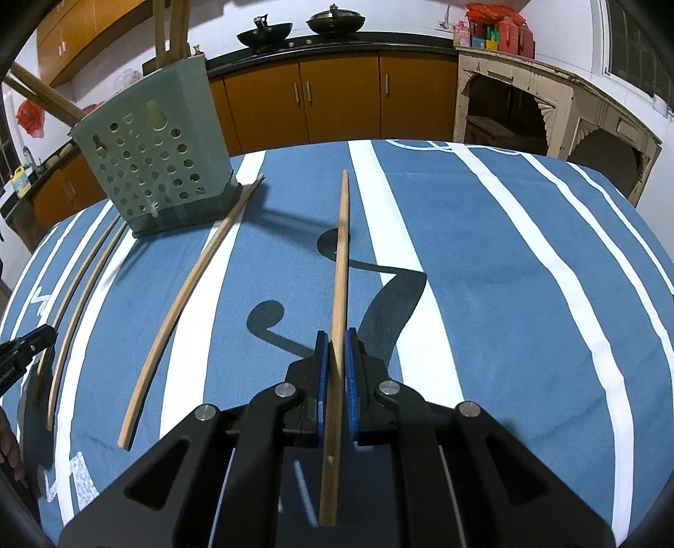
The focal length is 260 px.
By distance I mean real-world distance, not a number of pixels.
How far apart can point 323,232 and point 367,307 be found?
72 mm

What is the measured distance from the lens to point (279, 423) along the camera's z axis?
0.209 ft

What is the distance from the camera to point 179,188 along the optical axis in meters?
0.185

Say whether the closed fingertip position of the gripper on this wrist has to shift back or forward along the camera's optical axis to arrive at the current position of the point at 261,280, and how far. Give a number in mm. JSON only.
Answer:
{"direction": "forward", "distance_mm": 35}

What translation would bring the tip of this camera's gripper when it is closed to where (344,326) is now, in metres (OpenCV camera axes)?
(0.003, -0.009, 0.005)

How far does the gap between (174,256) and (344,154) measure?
209mm

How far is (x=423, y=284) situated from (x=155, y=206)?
9.25 inches

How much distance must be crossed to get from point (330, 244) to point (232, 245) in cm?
7.7

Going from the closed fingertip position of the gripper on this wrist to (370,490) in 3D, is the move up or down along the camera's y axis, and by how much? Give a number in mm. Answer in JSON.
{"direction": "down", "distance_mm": 57}

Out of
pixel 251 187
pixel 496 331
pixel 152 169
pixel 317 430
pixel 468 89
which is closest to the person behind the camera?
pixel 317 430

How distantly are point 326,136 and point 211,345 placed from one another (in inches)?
52.77

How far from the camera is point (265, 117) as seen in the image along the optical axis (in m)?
1.119

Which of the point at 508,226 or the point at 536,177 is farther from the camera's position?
the point at 536,177

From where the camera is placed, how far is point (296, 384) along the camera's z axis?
0.083m

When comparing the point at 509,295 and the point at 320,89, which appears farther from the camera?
the point at 320,89

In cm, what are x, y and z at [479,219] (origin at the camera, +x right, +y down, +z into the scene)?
(11.9, -4.5, 19.0)

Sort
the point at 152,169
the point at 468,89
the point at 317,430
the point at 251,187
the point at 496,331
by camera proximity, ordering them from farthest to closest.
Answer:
the point at 468,89
the point at 251,187
the point at 152,169
the point at 496,331
the point at 317,430

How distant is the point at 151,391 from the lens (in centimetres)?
11.4

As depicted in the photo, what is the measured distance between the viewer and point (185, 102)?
5.07 inches

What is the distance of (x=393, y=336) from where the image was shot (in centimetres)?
13.2

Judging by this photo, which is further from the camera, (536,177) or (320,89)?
(320,89)

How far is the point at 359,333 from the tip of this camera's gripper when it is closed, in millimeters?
13

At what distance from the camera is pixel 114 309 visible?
15.5 centimetres

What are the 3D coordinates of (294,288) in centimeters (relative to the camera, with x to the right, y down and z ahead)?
(-2.6, 0.9, 15.7)

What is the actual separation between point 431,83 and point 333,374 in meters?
1.412

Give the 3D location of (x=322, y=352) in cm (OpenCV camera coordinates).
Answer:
(-0.6, 3.2, 10.1)

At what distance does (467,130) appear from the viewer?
1.004 metres
